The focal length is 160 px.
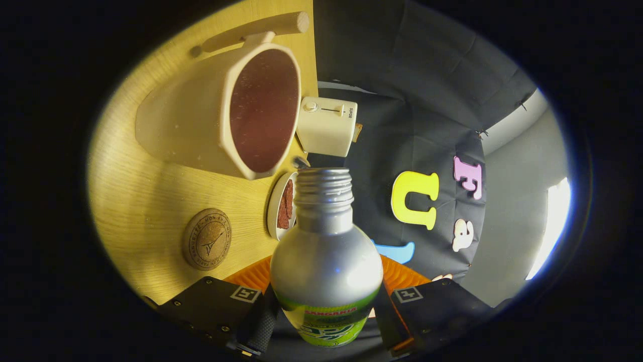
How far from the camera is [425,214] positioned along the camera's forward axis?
0.71 meters

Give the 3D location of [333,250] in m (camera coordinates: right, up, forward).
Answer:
(0.004, -0.035, 0.074)

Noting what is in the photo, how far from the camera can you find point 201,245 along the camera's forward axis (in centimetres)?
15.5

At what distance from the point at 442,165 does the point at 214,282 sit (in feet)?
3.42

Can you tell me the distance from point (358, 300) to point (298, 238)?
5.2 centimetres

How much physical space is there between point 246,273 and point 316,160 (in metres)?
0.66

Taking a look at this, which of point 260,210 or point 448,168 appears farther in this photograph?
point 448,168

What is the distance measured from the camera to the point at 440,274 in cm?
65.6

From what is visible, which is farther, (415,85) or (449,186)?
(449,186)

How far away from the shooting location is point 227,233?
216 millimetres

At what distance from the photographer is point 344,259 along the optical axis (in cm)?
7.2

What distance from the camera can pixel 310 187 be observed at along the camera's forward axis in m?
0.08

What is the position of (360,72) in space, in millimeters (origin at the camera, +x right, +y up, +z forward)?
(181, 685, 639)

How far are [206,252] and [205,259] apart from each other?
0.040ft

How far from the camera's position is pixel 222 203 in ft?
0.68

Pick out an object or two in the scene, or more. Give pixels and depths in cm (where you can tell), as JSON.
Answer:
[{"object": "round cork coaster", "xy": [207, 240], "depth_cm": 16.8}, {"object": "wooden table", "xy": [145, 200]}, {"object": "cream cup", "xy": [221, 113]}, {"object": "wooden rolling-pin-like handle", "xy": [253, 30]}, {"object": "cream toaster", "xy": [327, 125], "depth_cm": 36.8}, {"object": "silver metal bottle", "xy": [325, 257], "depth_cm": 7.2}]

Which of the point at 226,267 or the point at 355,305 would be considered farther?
the point at 226,267

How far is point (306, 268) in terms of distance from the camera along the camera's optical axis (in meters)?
0.07
